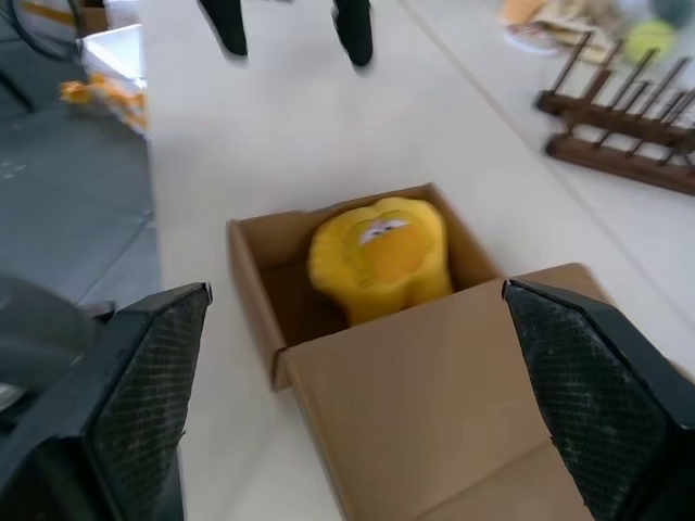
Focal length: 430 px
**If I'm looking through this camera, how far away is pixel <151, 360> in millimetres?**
71

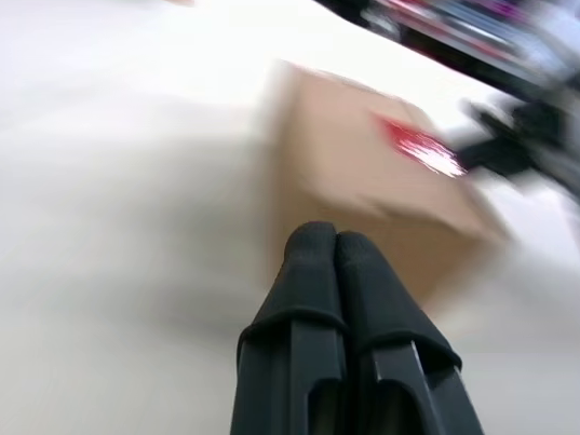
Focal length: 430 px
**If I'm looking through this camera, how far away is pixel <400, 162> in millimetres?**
206

